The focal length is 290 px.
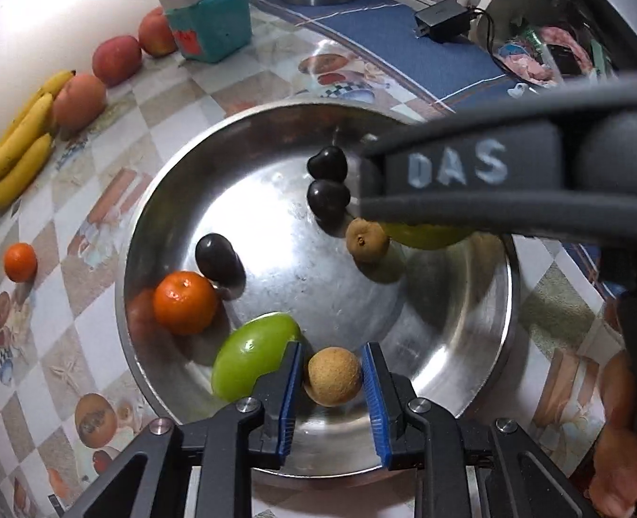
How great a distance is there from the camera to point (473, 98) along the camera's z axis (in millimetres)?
234

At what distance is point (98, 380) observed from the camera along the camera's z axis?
0.15 metres

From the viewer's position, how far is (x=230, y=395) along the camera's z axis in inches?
4.77

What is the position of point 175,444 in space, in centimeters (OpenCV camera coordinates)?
(-4.0, 5.0, 6.1)

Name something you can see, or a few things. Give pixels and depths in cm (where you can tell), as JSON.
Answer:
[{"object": "round tan fruit", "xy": [334, 375], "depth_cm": 10.7}, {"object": "small brown fruit", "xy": [366, 239], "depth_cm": 15.5}, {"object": "steel bowl", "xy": [466, 375], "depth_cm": 13.2}, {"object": "teal box", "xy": [211, 20]}, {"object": "green fruit", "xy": [253, 355], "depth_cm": 12.6}]

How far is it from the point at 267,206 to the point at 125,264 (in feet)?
0.33

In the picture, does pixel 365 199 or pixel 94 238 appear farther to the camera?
pixel 94 238

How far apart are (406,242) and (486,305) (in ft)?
0.21

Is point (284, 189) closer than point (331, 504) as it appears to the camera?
No

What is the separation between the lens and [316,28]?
0.930 feet

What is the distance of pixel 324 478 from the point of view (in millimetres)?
105

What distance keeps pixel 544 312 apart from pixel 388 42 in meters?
0.33

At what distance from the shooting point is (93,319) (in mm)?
166

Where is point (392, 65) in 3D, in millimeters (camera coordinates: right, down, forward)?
(76, -205, 249)

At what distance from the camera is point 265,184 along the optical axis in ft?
0.65

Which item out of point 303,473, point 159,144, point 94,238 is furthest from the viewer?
point 159,144

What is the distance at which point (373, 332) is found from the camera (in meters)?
0.16

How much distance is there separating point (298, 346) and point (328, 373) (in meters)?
0.02
